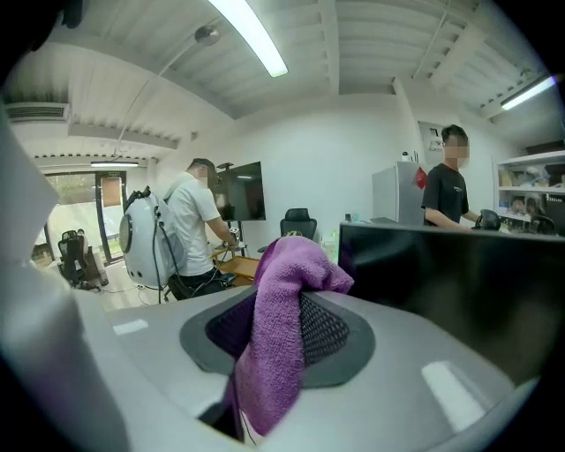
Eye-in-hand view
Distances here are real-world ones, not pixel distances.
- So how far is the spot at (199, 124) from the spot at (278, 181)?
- Roughly 1.87 metres in a straight line.
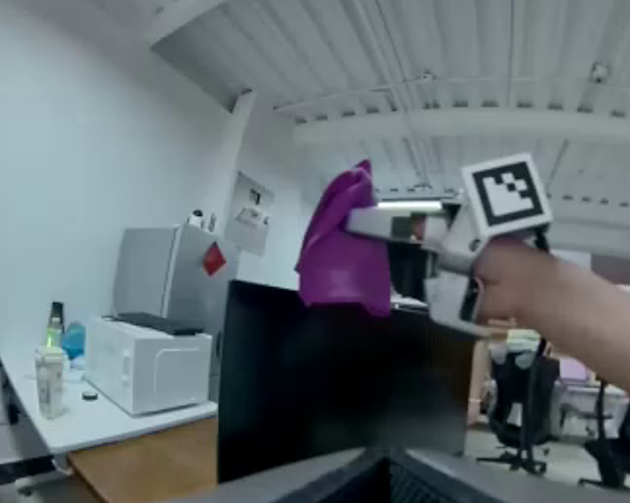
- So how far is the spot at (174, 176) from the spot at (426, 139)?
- Roughly 2.01 metres in a straight line.
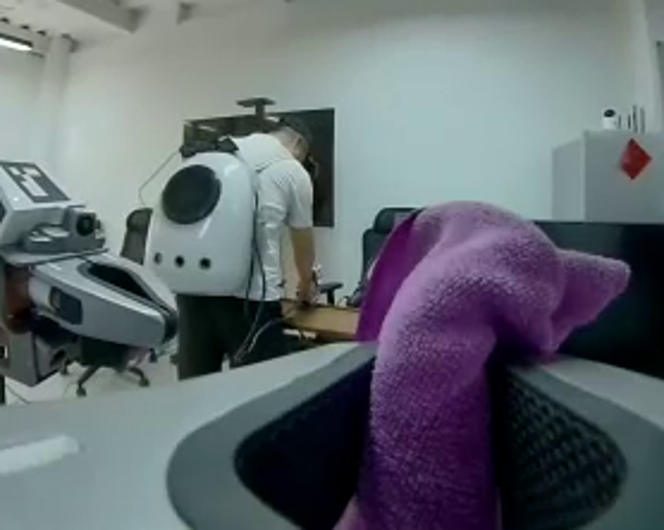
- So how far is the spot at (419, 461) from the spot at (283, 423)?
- Roughly 0.04 metres in a straight line.
